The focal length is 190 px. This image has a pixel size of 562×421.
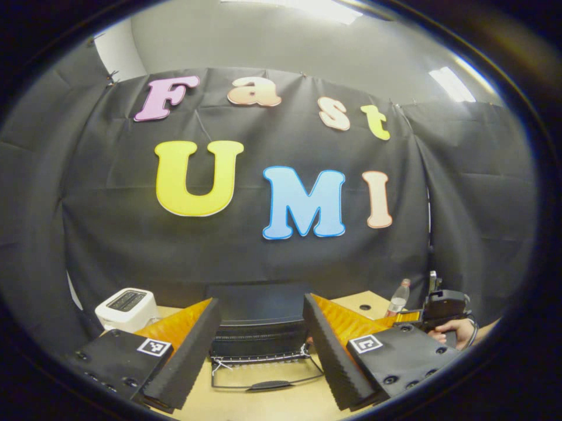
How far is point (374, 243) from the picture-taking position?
0.847m

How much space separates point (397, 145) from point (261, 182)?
943 millimetres

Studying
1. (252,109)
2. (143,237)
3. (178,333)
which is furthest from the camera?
(252,109)

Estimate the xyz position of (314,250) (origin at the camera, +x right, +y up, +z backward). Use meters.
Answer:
(0.144, -0.188, -0.759)

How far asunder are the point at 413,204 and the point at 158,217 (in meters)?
1.308

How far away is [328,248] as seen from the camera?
77.5 cm

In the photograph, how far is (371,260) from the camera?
0.847 m

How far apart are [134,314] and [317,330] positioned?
51.7 centimetres

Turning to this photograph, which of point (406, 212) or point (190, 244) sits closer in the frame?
point (190, 244)

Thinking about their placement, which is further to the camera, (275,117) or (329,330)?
(275,117)

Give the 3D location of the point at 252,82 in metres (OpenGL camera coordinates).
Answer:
(-0.117, 0.754, -0.741)

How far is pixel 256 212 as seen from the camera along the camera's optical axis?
27.51 inches

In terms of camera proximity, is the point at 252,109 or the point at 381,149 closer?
the point at 252,109

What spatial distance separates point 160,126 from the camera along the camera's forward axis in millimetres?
600

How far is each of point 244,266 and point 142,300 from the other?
41.1cm

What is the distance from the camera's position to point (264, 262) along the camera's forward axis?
705 mm

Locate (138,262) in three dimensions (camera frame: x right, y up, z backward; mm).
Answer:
(-572, -242, -569)

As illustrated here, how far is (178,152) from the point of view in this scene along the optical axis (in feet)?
2.004

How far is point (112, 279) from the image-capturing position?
531 millimetres

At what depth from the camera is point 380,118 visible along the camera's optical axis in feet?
3.131

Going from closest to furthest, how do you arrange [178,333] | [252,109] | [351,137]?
[178,333]
[252,109]
[351,137]

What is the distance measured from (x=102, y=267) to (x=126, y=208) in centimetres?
36.5

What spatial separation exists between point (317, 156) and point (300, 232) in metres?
0.383
